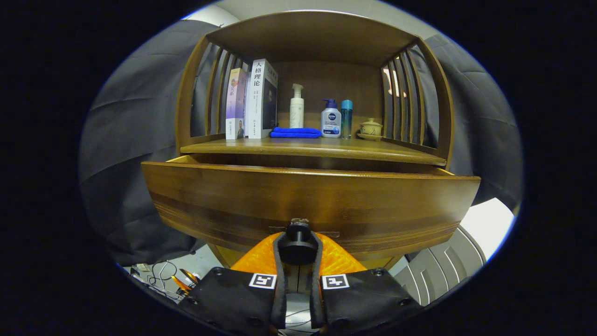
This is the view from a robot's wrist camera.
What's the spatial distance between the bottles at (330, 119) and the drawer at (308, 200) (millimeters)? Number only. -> 364
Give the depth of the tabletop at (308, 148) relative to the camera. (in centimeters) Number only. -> 22.4
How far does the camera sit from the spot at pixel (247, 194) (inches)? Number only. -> 5.5
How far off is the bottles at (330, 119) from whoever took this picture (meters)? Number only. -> 0.420
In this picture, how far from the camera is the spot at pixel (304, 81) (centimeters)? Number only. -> 47.8
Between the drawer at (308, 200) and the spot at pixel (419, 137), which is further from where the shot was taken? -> spot at pixel (419, 137)
